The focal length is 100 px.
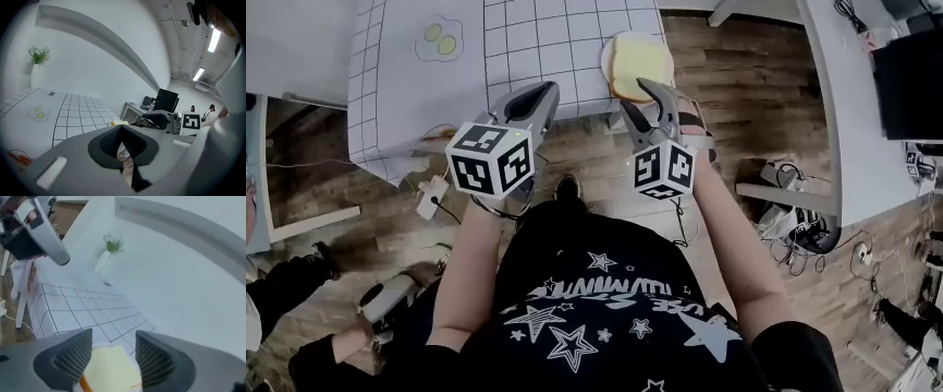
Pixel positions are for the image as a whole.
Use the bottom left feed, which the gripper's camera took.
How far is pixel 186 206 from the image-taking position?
458 millimetres

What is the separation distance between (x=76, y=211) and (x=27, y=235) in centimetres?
200.6

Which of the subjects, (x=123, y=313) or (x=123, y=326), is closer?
(x=123, y=326)

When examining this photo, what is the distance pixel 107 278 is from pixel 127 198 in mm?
782

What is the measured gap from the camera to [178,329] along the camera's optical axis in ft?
2.022

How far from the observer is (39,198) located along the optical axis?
8.7cm

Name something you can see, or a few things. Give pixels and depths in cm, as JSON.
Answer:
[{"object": "bread", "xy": [108, 373], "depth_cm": 19.9}]

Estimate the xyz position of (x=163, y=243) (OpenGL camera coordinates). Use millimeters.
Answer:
(313, 372, -679)

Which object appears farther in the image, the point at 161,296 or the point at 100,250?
the point at 100,250

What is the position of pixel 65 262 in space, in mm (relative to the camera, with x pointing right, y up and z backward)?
(-91, 49, -139)

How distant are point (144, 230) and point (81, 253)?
0.684 m

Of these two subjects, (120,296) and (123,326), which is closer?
(123,326)

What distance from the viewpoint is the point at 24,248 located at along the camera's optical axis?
11.4cm

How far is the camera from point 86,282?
539 mm

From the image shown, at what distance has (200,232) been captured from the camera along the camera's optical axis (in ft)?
1.801

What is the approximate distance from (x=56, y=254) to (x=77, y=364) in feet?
0.479

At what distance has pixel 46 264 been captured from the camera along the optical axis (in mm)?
375

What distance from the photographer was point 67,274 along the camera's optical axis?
45.6 cm
